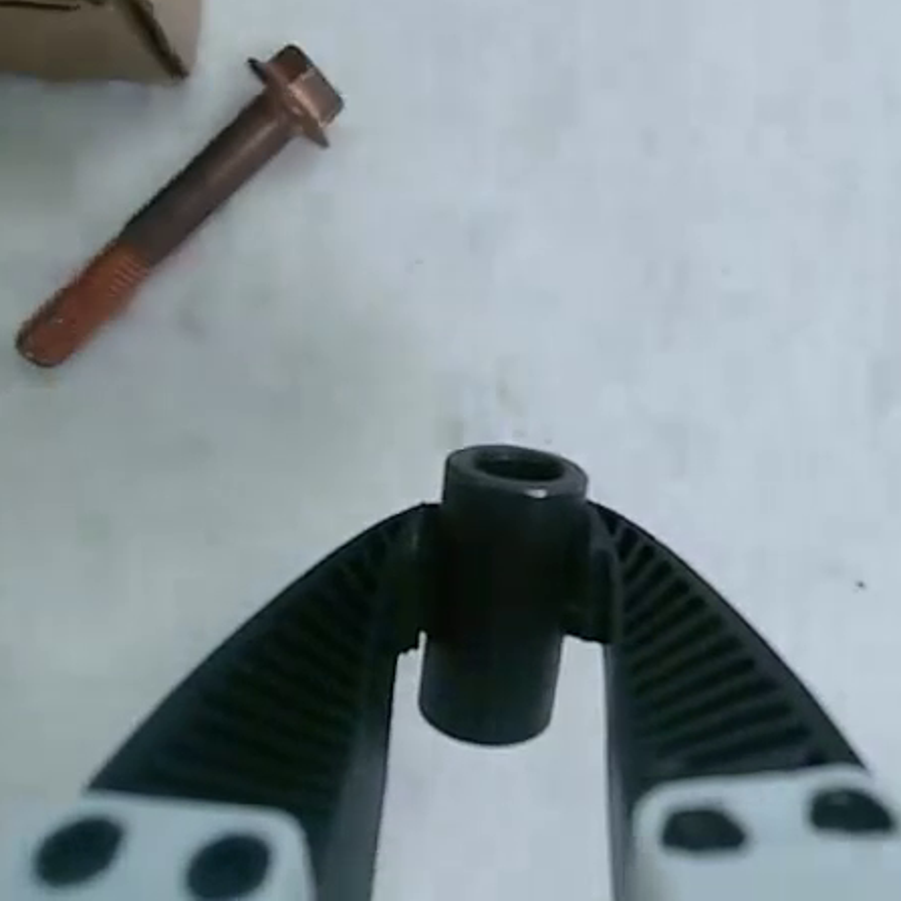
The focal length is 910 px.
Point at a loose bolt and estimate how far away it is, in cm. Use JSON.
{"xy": [174, 208], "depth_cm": 17.2}
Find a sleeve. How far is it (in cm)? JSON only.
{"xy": [504, 601], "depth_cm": 11.8}
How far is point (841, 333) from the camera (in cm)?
18.7
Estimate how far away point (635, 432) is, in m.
0.184
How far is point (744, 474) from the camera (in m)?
0.185
